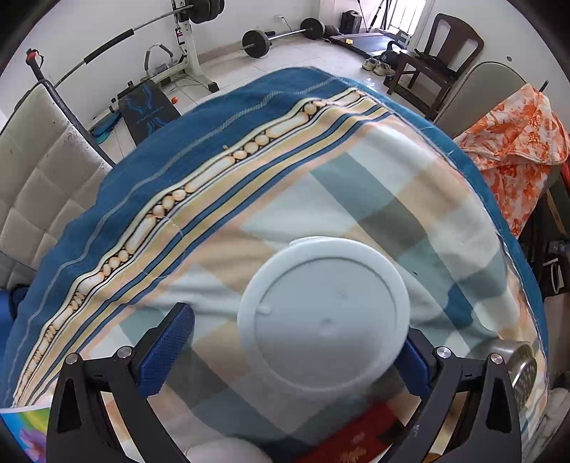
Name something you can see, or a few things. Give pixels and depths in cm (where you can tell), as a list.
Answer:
- white round lidded container (324, 313)
- checked cloth (374, 199): 10.0 cm
- orange cloth (516, 150)

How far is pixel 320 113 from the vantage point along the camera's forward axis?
111mm

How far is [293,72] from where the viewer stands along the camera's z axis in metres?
0.133

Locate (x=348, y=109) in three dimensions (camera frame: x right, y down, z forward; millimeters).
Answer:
(41, -81, 113)

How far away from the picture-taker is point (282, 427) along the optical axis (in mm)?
81

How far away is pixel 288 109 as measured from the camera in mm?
114

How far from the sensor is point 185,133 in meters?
0.112

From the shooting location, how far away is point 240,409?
0.274 feet

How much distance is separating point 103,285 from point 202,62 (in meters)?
2.136

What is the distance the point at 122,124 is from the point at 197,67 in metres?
0.705

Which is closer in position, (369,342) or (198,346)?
(369,342)

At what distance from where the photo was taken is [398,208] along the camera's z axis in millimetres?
99

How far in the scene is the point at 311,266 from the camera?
73mm

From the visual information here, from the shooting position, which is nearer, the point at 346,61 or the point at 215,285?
the point at 215,285

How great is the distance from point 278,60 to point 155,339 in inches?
80.65

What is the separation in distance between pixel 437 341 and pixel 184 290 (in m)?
0.137

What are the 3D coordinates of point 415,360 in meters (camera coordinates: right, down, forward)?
(0.051, 0.046, 0.064)

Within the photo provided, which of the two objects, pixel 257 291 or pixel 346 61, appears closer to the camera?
pixel 257 291
